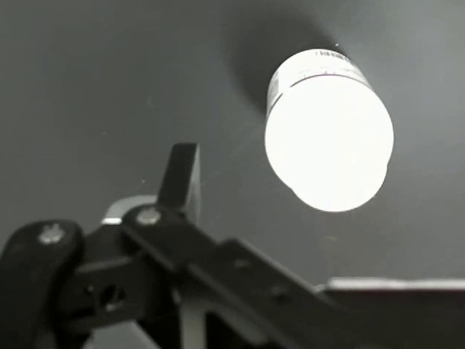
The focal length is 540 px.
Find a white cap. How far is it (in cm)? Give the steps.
Pixel: (328, 137)
Endpoints: (315, 208), (341, 74)
Apparent span = √((341 - 315)² + (208 - 74)²) = 136 px
Physical span ≈ 5.3 cm
Depth = focal length · physical span / apparent span = 540 · 5.3 / 136 = 21.0 cm
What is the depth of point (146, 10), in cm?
30.2
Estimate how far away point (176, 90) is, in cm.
31.4
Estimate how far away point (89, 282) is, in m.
0.109
